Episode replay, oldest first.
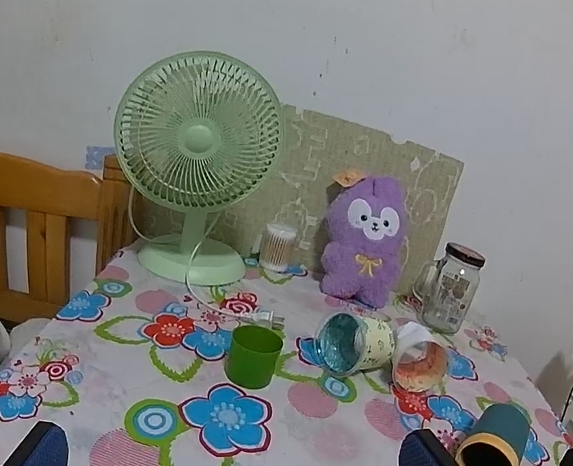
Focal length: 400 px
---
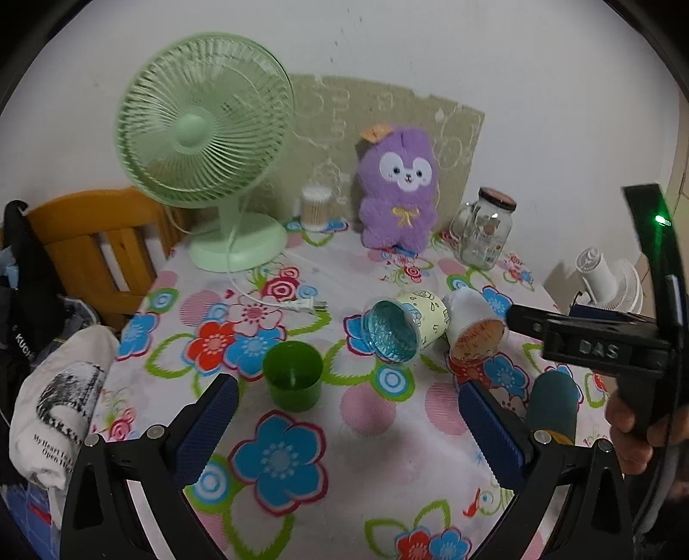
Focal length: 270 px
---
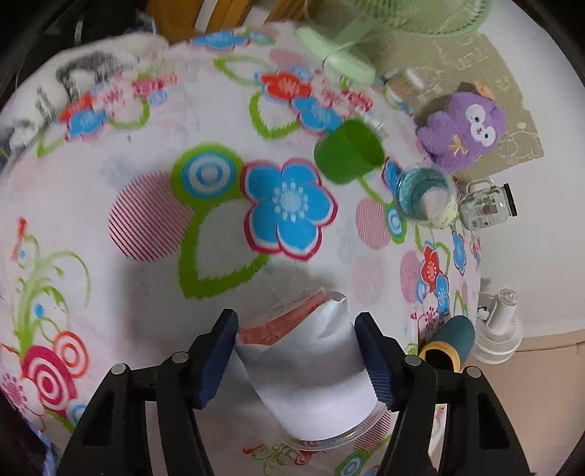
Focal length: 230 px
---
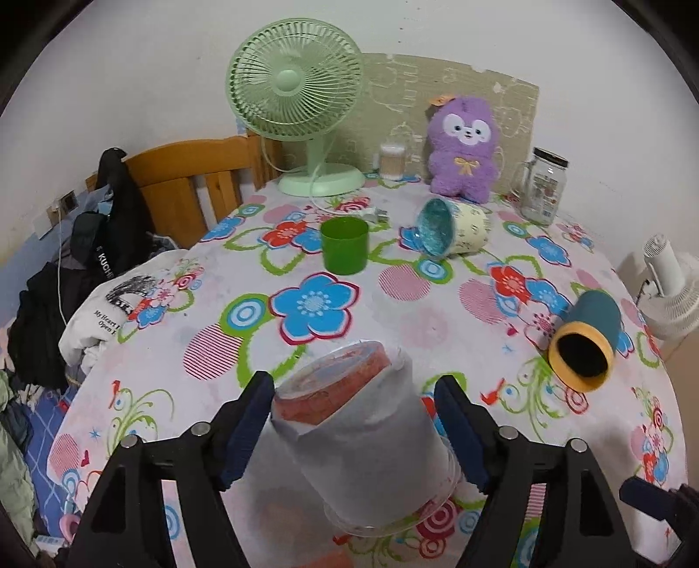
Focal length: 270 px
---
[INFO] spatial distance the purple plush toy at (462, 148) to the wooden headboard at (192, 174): 0.682 m.
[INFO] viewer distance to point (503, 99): 0.368 m.
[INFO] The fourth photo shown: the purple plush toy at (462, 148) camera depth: 0.395 m.
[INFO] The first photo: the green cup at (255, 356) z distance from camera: 0.365 m.
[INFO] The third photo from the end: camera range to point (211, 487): 0.159 m.
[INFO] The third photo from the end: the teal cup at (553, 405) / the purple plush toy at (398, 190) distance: 0.368 m.
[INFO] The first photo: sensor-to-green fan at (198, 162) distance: 0.487 m.
